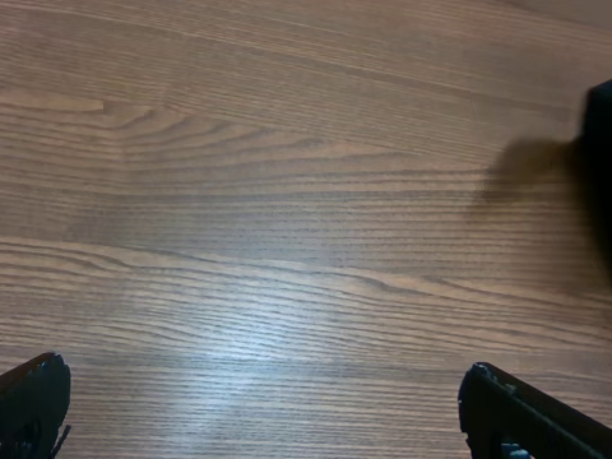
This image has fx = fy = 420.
Quick sanity check: point (575, 268) more than 20 centimetres out from the camera? Return a boolean. Answer: True
i need the depth for point (38, 236) Answer: Around 26.5 centimetres.
is point (94, 423) further away than 17 centimetres from cam
Return a boolean. Answer: True
Tell me: point (444, 213) or point (147, 309), which is nearer the camera? Answer: Point (147, 309).
how about point (230, 226), is it farther than 13 centimetres from the camera
Return a boolean. Answer: True
